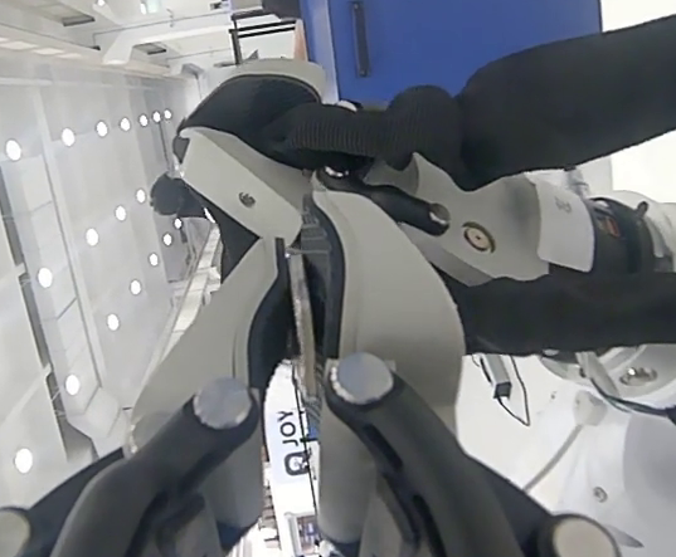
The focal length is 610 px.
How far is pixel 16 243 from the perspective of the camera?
250.49 inches

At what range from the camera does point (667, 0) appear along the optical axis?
52.3 centimetres

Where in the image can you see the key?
(304, 319)

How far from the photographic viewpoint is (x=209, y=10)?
22.634ft

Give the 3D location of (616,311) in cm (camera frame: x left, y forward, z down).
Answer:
(-7.7, 17.7, 0.9)

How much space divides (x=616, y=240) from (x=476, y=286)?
62mm

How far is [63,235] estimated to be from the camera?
6878 mm

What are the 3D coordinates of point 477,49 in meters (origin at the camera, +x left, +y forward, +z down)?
(-0.266, 1.134, -0.422)

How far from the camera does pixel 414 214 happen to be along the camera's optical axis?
18.4cm

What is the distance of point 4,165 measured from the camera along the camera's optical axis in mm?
6267

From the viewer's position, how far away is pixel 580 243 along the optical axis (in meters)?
0.206

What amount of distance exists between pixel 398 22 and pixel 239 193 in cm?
103.1

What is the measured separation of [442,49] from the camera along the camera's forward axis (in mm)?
1130
